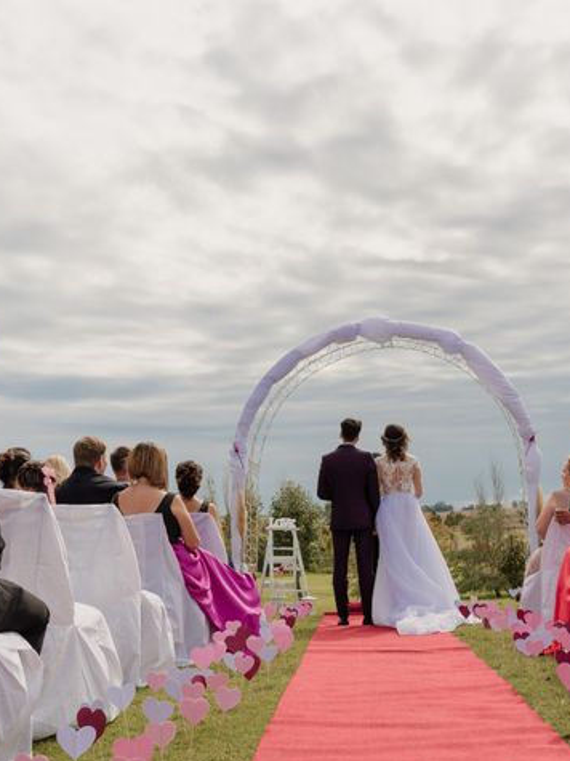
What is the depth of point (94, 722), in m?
3.877
